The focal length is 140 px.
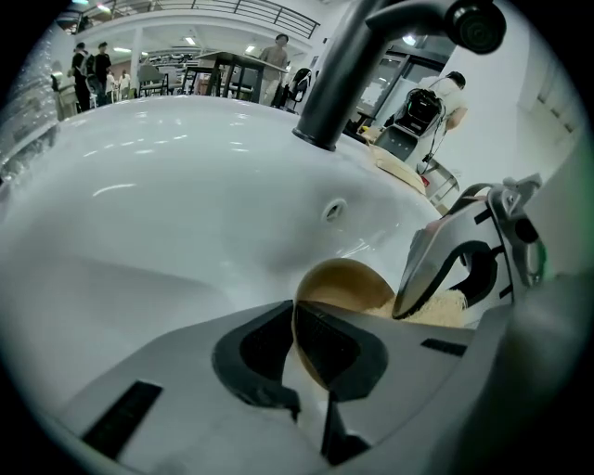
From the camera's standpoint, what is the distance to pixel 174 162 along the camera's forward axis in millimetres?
68

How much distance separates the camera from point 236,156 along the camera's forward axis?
8.2 cm

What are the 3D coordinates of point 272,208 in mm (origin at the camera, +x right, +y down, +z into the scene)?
(-19, -21, 111)

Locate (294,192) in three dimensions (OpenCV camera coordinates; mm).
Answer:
(-1, -35, 115)

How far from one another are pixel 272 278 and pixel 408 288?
113 millimetres

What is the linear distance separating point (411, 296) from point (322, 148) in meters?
0.14

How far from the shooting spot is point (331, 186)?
4.52 inches

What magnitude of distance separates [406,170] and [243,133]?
0.28m

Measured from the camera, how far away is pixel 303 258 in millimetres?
133

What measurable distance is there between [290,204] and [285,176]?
0.076 feet

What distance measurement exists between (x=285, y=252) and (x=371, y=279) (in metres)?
0.09

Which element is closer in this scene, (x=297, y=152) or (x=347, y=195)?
(x=297, y=152)

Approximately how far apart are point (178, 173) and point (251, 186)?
2.08 inches

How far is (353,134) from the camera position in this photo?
1.22 meters

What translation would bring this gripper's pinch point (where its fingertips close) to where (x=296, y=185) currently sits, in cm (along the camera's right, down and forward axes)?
(-0.8, -9.5, 0.6)

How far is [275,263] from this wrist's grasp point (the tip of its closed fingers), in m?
0.04

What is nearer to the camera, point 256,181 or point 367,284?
point 256,181

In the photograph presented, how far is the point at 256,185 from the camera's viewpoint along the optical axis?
0.344 ft

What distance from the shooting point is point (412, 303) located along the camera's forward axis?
8.1cm

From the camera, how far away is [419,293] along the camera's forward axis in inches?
3.11

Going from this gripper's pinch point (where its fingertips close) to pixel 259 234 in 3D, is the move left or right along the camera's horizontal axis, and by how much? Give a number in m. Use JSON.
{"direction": "left", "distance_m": 0.039}

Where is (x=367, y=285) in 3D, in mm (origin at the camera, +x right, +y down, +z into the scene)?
(73, 53, 132)

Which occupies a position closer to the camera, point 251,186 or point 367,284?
point 251,186

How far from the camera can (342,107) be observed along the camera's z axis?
8.6 centimetres
